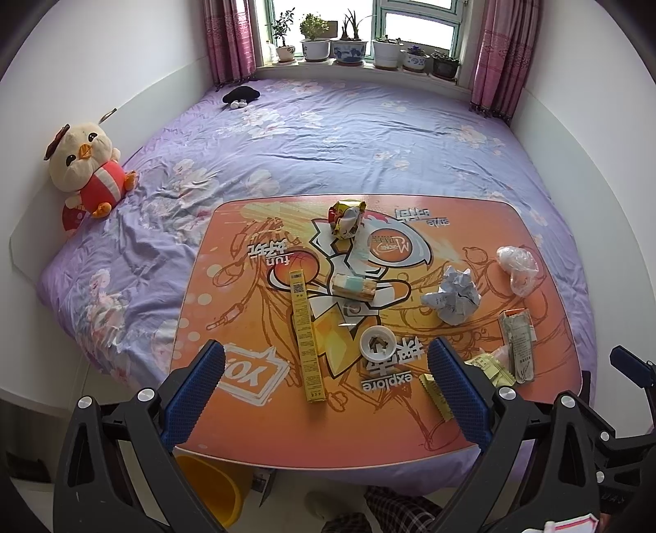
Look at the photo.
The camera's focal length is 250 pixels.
In terms of distance to the camera, which is greater: point (250, 447) or point (341, 101)? Point (341, 101)
Please determine whether point (372, 90) is closer to the camera than point (377, 408). Reply YES or NO. NO
How far back from the lens is point (354, 85)? No need to be exact. 1.28m
How far does point (222, 253) lie from the point of view of this shot? No need to be exact. 0.34m
Would you say point (160, 331) lies more than 0.3m from where the camera is? Reply YES or NO. YES
need distance point (341, 101) to point (160, 331)
No need to be exact. 1.38m
